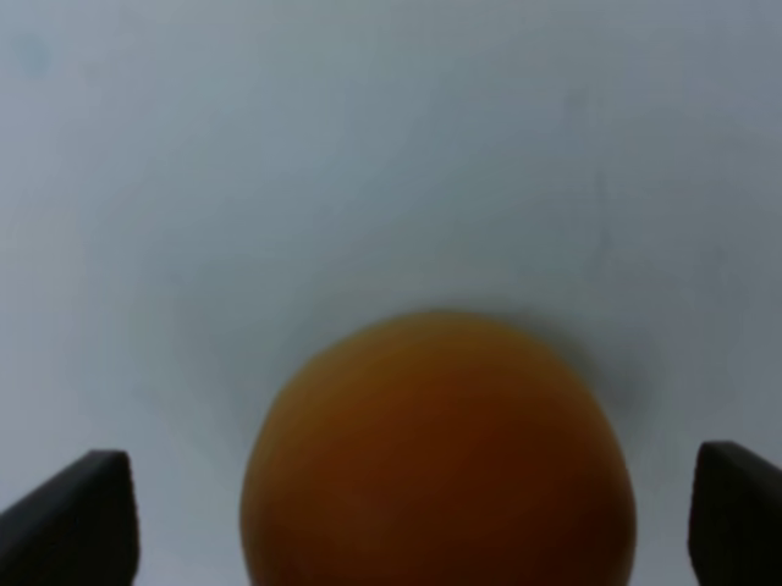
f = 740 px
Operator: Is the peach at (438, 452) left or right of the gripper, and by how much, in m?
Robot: right by 0.005
